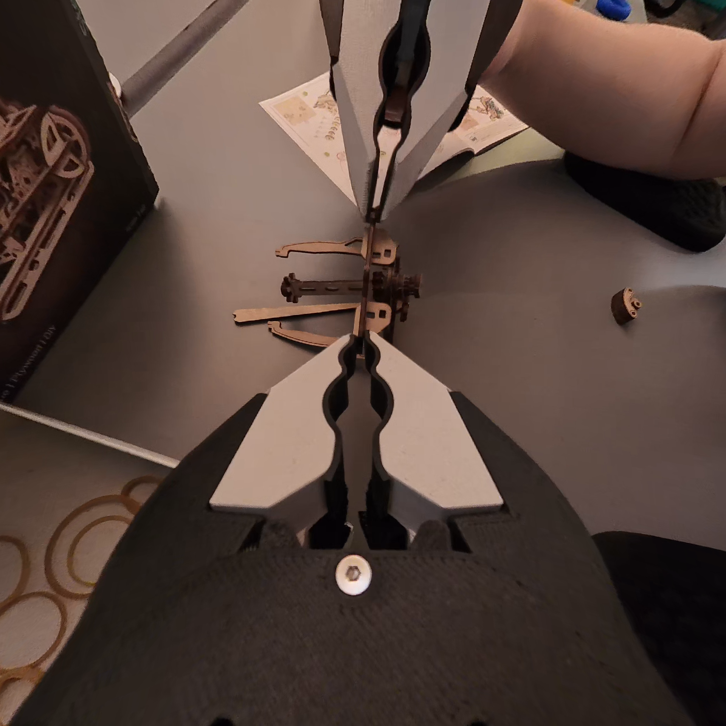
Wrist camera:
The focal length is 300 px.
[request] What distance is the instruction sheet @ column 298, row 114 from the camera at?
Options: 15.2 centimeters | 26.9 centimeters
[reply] 26.9 centimeters
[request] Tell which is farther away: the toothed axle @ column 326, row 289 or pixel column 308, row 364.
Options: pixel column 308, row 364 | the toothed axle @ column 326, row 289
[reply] the toothed axle @ column 326, row 289
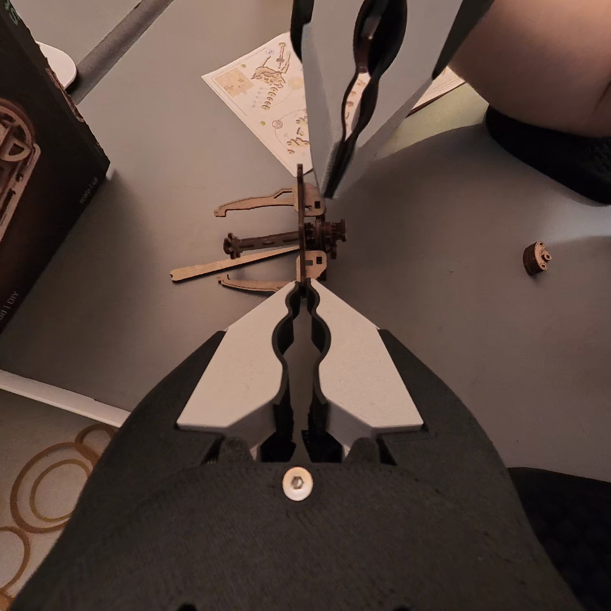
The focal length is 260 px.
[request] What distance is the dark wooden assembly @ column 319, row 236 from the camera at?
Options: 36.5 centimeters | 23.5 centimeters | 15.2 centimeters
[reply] 15.2 centimeters
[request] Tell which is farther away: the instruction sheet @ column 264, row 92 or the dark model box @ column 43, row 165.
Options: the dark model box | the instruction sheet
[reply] the instruction sheet
